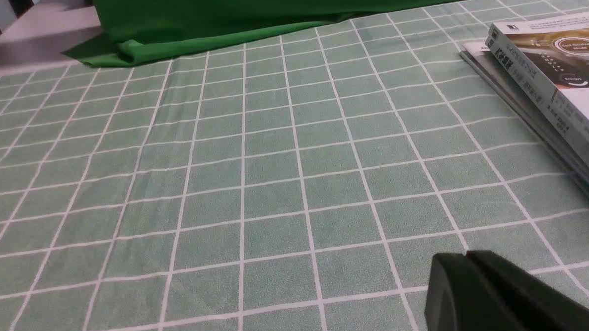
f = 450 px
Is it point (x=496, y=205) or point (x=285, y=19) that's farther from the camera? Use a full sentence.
Comparing how far point (x=496, y=205) and point (x=285, y=19) are from the camera, the farther is point (x=285, y=19).

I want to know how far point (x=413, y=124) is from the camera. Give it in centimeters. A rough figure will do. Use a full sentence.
The depth of point (x=413, y=124) is 39 cm.

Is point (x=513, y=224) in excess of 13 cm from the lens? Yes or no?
Yes.

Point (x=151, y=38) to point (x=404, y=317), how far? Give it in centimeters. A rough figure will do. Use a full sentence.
Going straight from point (x=151, y=38) to point (x=404, y=317) covers 51 cm.

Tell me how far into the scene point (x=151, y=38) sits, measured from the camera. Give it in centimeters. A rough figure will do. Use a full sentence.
In camera coordinates, point (x=151, y=38) has a depth of 61 cm.

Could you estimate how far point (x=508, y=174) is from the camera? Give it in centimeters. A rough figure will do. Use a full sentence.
The estimated depth of point (x=508, y=174) from the camera is 33 cm.

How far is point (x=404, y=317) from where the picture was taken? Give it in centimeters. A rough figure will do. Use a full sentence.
The distance between the lens and point (x=404, y=317) is 25 cm.

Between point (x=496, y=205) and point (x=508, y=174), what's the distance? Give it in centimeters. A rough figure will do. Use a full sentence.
Point (x=496, y=205) and point (x=508, y=174) are 3 cm apart.

